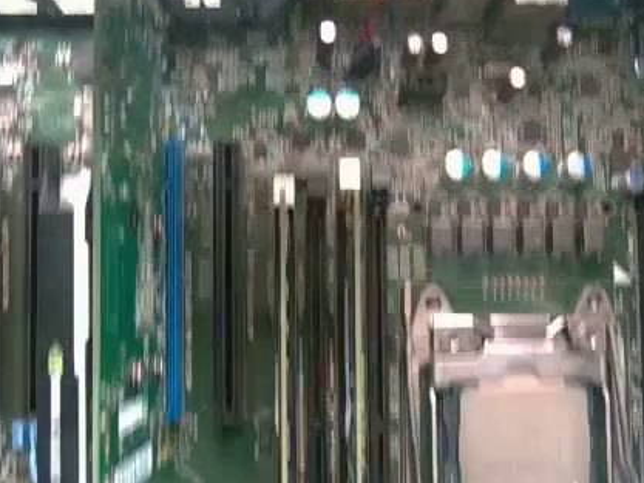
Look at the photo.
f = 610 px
[request] How far is it from the point at (x=613, y=116) over to the point at (x=184, y=270)? I need it in cm. Leave out the unit.
[reply] 16
[request] The point at (x=142, y=193): less than 40 centimeters from camera? Yes or no?
[reply] yes
[request] Compute the depth of the point at (x=184, y=270) in camera coordinates. I need it in cm. Leave out the unit.
[reply] 20
[request] Report the depth value at the point at (x=244, y=6). I need it in cm. Leave out the unit.
[reply] 21
[request] How far does the camera sit from the point at (x=47, y=136)? I need it in cm. Leave out the unit.
[reply] 21
[request] distance camera the point at (x=613, y=116)
I need it in cm. Leave out the unit.
[reply] 22
[request] What is the depth value of the point at (x=235, y=383)? I need it in cm. Leave out the unit.
[reply] 19
[request] Give me the depth of the point at (x=183, y=327). I need it in cm. Leave out the unit.
[reply] 20
